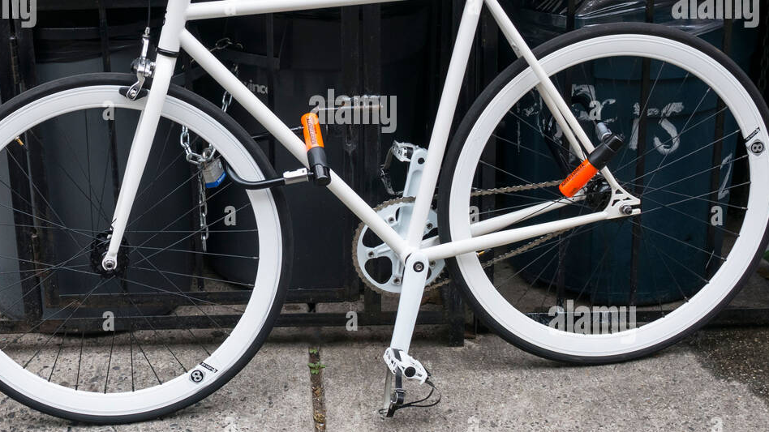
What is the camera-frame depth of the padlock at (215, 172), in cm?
322.5
